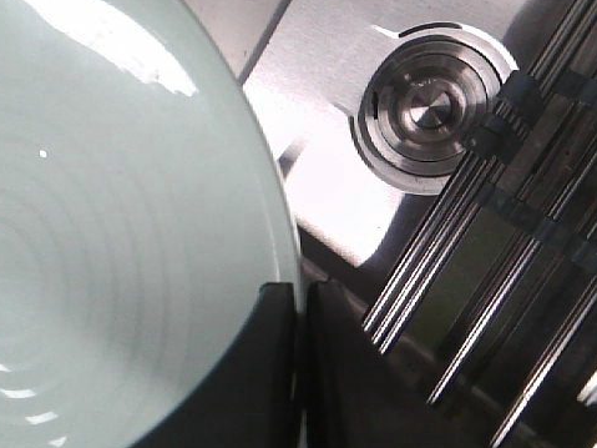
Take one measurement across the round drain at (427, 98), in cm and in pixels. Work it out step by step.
Physical size ≈ 12.7 cm
Edge pixels: (382, 177), (465, 32)
Size in pixels = √((465 - 382)² + (177 - 32)²) = 167 px
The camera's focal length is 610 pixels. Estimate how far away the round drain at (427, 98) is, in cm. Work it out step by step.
Depth = focal length × physical size / size in pixels = 610 × 12.7 / 167 = 46.4 cm
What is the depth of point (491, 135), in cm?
26.7
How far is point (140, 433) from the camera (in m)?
0.14
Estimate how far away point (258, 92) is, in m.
0.53
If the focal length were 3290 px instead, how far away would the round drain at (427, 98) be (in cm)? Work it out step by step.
Depth = focal length × physical size / size in pixels = 3290 × 12.7 / 167 = 250.2 cm
